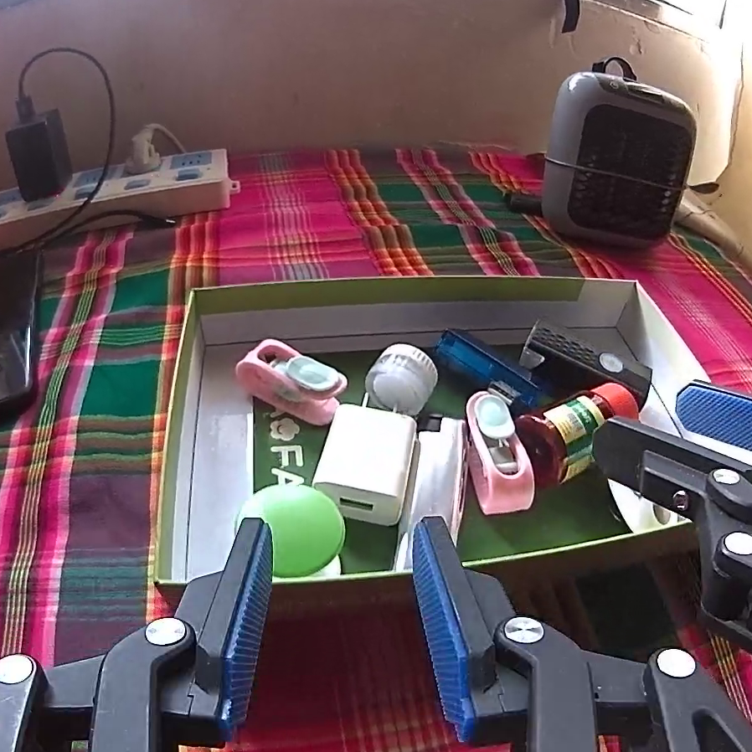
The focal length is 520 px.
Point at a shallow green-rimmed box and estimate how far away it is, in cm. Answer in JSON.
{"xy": [388, 290], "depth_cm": 24.4}
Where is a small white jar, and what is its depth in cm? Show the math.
Pixel: (402, 376)
Opposite edges: (370, 368), (434, 390)
Span in pixels = sqrt((434 - 370)^2 + (390 - 368)^2) = 68 px
Real span ≈ 2.8 cm
Depth = focal length * real span / span in pixels = 520 * 2.8 / 68 = 21.4 cm
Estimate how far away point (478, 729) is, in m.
0.064
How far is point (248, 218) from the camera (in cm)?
35.0
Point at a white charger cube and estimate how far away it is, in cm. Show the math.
Pixel: (366, 462)
Opposite edges: (351, 519), (380, 409)
Span in pixels = sqrt((380 - 351)^2 + (519 - 409)^2) = 114 px
Real span ≈ 4.3 cm
Depth = focal length * real span / span in pixels = 520 * 4.3 / 114 = 19.6 cm
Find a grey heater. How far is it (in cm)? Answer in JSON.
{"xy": [620, 165], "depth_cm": 30.4}
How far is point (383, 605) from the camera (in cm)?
15.8
